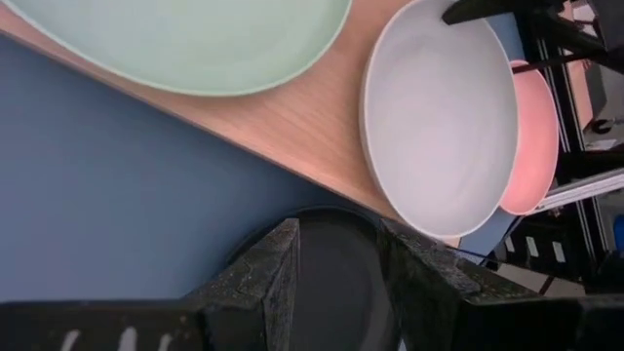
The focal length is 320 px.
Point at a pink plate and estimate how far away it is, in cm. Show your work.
Pixel: (538, 137)
Edges: (525, 213), (540, 74)
Span in pixels = √((540 - 525)² + (213 - 74)²) = 140 px
Real span ≈ 19.4 cm
Depth = focal length · real span / span in pixels = 320 · 19.4 / 140 = 44.3 cm
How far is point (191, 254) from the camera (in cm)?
22.9
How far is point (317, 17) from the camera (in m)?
0.200
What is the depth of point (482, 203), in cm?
29.5
